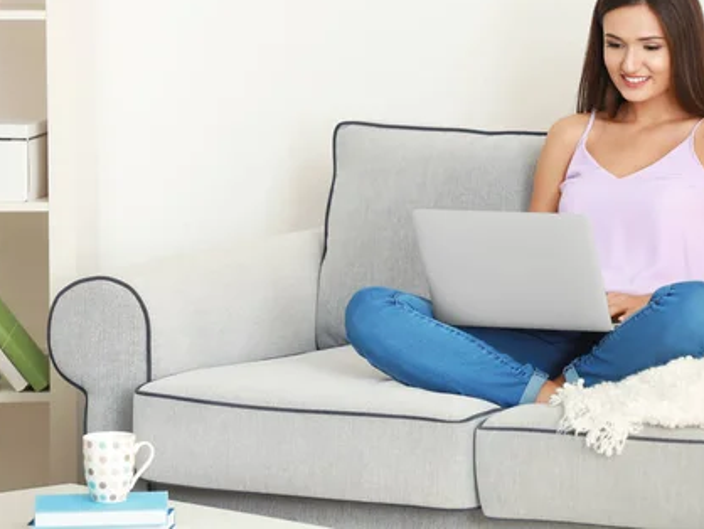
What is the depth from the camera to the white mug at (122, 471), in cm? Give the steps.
Edges: (82, 453), (155, 453)
Physical size across the view ≈ 8.8 cm
Apparent size = 155 - 82 = 73 px
Focal length ≈ 2510 px
Distance from the camera = focal length · physical size / apparent size = 2510 · 8.8 / 73 = 302.6 cm
